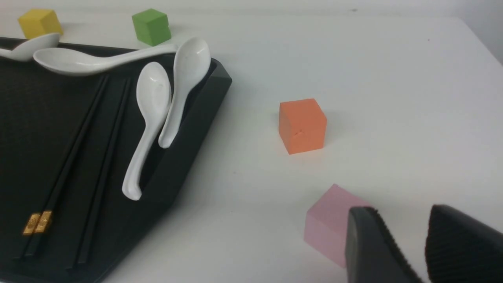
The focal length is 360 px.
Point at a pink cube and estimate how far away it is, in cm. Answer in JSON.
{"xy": [327, 228], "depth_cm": 24.4}
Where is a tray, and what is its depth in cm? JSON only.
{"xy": [31, 118], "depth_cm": 40.2}
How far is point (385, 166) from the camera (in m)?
0.327
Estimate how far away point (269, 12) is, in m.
0.608
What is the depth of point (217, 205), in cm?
30.6
